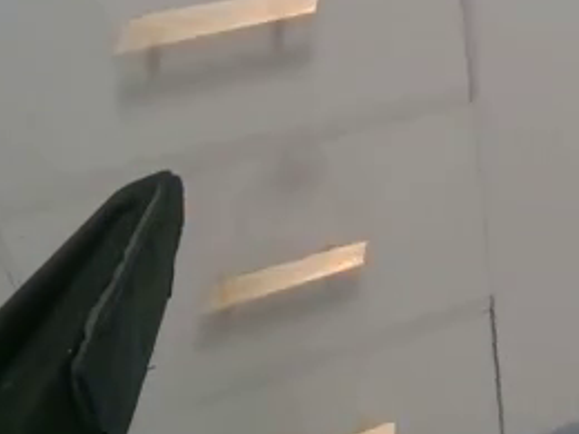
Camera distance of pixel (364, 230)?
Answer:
0.676 meters
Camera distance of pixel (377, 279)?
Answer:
0.705 meters
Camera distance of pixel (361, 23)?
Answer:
0.586 meters
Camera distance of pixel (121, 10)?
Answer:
0.545 meters
